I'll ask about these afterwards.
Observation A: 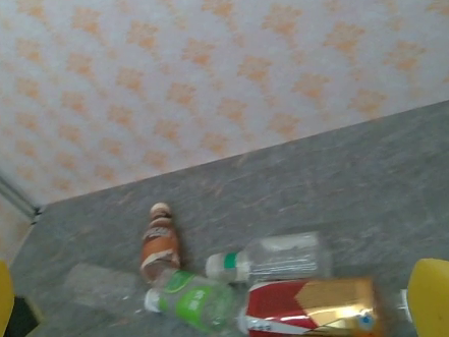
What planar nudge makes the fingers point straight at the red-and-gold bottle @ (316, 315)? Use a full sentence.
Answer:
The horizontal and vertical correction to target the red-and-gold bottle @ (316, 315) is 11.0 cm right and 27.7 cm down.
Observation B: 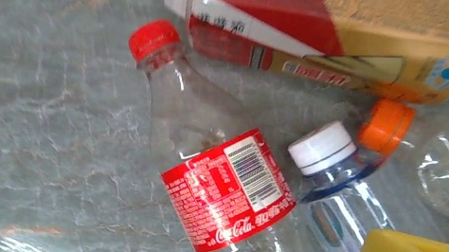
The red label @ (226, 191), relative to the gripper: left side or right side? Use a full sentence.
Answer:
The red label @ (226, 191) is positioned to the gripper's right.
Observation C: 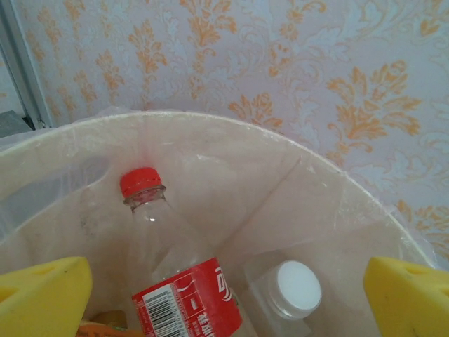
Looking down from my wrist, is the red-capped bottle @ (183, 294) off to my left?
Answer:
yes
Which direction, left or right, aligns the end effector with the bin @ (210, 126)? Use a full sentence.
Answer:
Relative to the end effector, the bin @ (210, 126) falls on the left.
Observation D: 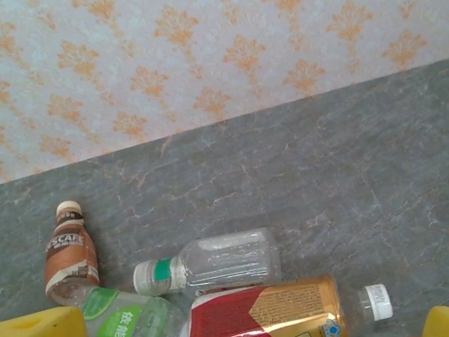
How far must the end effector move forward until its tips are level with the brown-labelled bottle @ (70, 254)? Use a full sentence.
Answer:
Only counting the approach direction, the brown-labelled bottle @ (70, 254) is forward of the fingertip plane by 26.8 cm.
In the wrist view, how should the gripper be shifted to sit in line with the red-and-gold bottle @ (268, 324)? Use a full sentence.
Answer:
In the plane at right angles to the fingers, the tool must move to align with the red-and-gold bottle @ (268, 324) by 1.2 cm right and 15.5 cm down.
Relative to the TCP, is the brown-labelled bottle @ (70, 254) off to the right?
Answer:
no
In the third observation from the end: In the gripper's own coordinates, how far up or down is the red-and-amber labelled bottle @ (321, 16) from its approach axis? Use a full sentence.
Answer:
In the wrist view, the vertical jog that puts the tool tip in line with the red-and-amber labelled bottle @ (321, 16) is 3.5 cm up.
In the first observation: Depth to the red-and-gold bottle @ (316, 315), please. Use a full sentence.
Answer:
The estimated depth of the red-and-gold bottle @ (316, 315) from the camera is 40.5 cm.
